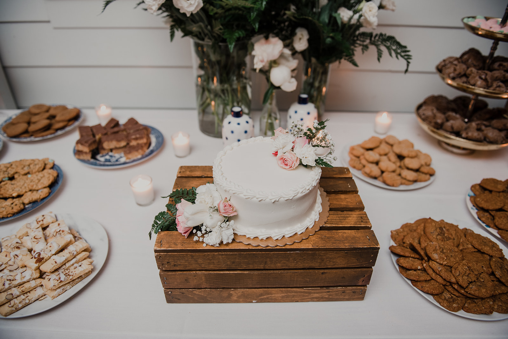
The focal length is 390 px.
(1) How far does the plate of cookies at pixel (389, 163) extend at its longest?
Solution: 27.1 cm
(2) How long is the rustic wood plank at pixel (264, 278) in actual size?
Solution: 42.3 cm
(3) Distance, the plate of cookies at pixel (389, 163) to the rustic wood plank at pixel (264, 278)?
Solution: 52.0 cm
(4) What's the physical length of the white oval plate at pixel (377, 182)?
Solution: 25.5 cm
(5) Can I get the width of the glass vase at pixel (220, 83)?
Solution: 15.7 cm
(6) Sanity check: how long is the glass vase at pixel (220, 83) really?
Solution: 27.2 cm
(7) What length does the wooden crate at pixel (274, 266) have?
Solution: 44.3 cm
